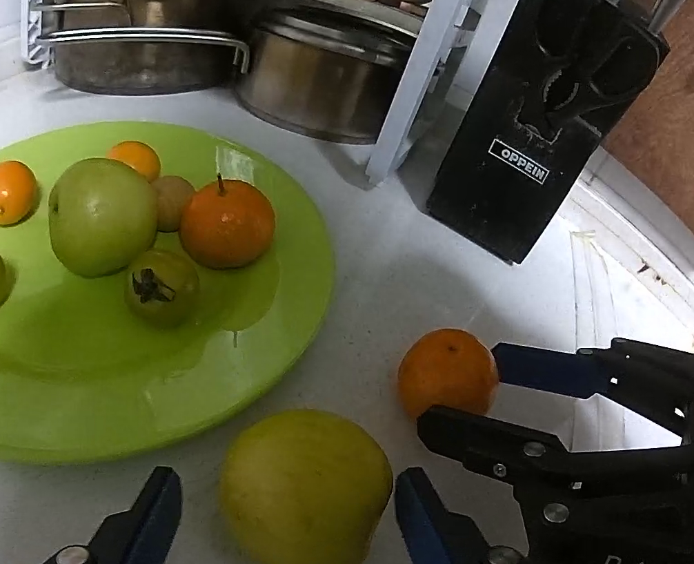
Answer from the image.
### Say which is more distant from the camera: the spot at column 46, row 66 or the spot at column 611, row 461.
spot at column 46, row 66

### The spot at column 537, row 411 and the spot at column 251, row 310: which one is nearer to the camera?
spot at column 251, row 310

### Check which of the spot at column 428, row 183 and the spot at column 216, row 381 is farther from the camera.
spot at column 428, row 183

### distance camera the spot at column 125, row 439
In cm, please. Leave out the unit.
10.7

